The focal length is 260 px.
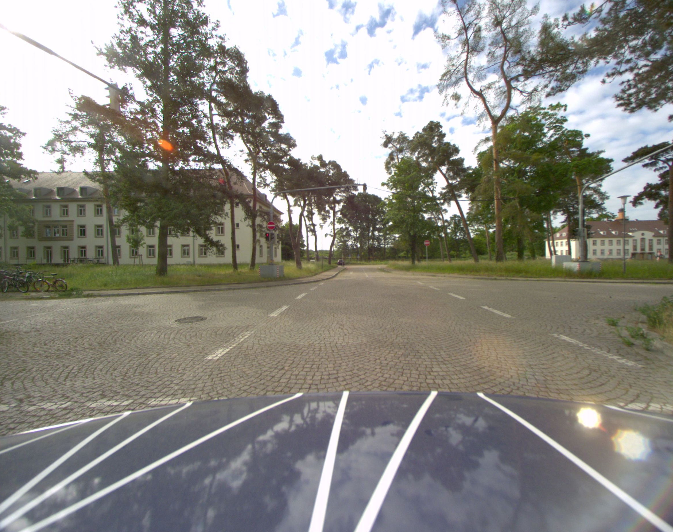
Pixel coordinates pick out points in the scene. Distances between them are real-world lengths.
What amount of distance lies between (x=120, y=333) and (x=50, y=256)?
5980 cm

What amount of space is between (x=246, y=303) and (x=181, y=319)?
267cm

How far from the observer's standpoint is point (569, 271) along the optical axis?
1763 centimetres

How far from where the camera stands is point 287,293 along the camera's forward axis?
41.6 ft

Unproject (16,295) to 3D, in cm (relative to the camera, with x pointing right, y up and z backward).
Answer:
(-1600, -145, -1382)

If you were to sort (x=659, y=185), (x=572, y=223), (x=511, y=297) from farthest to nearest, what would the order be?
(x=572, y=223)
(x=659, y=185)
(x=511, y=297)

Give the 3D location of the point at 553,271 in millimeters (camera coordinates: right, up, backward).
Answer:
(15853, -364, -18385)

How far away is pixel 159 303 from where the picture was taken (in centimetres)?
1042

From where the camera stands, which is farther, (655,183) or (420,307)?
(655,183)

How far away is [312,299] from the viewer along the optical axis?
35.3 feet

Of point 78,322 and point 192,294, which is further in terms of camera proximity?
point 192,294

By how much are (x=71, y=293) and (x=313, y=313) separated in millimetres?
14073

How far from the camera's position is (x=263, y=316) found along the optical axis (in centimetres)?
762

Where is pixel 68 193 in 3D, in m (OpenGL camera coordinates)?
(-45.99, 12.57, -46.75)

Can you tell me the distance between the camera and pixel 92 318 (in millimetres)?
8062

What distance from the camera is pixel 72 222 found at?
45494mm

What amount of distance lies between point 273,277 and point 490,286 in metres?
13.8

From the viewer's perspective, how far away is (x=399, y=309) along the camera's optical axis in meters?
8.10

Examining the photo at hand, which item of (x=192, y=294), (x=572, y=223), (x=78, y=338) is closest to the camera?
(x=78, y=338)

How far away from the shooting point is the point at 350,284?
16.2 m

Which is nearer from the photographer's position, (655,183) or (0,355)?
(0,355)

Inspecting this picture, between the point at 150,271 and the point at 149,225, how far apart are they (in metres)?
10.3

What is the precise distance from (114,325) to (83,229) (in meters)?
55.5
